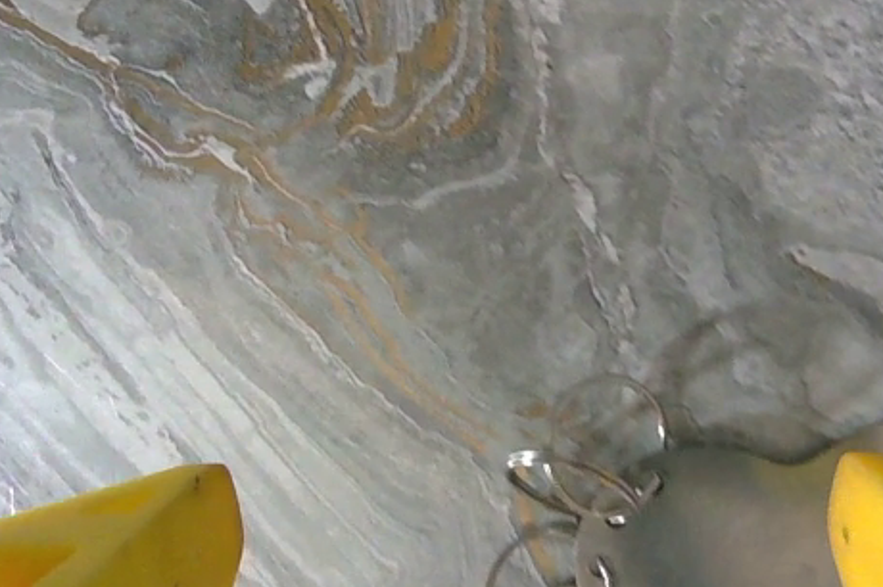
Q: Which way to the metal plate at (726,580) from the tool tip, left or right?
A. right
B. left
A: A. right
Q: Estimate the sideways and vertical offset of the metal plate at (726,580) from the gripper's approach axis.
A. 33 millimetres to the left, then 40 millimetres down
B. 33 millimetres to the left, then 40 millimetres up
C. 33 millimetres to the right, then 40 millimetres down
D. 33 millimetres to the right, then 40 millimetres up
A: C. 33 millimetres to the right, then 40 millimetres down
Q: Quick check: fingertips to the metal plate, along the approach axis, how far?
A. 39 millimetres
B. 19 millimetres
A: B. 19 millimetres
